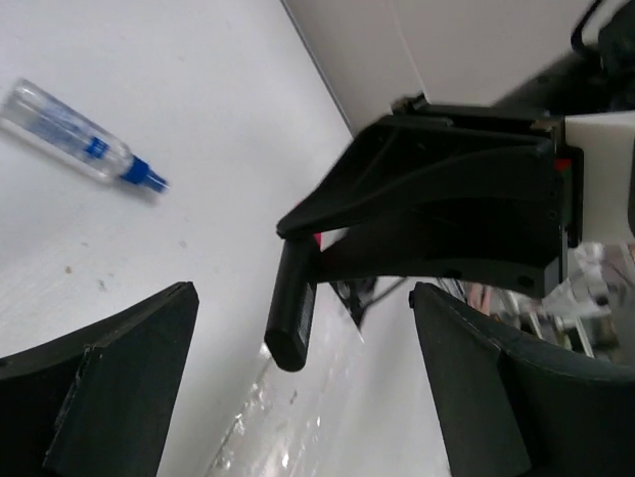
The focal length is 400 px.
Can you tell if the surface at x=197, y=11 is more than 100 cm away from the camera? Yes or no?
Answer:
No
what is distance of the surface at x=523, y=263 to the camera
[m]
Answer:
0.173 m
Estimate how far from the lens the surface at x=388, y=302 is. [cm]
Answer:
71.3 cm
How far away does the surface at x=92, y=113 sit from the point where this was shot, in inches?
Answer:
13.8 in
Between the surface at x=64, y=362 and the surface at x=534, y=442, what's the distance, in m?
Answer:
0.086 m
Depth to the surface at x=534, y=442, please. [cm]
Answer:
6.6 cm
